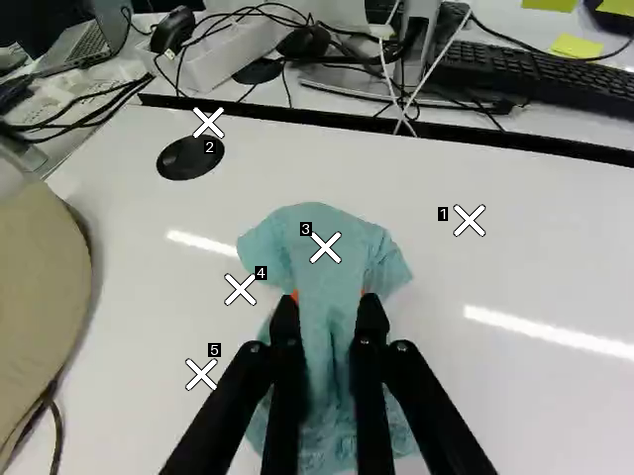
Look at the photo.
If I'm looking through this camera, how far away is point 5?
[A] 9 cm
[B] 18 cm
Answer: B
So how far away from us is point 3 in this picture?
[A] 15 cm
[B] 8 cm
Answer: A
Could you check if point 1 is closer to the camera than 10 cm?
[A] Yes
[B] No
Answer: B
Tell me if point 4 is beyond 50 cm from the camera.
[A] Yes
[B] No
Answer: B
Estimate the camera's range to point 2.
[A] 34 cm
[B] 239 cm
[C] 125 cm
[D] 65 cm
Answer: A
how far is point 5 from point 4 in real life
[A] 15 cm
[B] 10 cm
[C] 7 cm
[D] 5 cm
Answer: C
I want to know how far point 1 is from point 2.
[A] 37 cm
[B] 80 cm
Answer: A
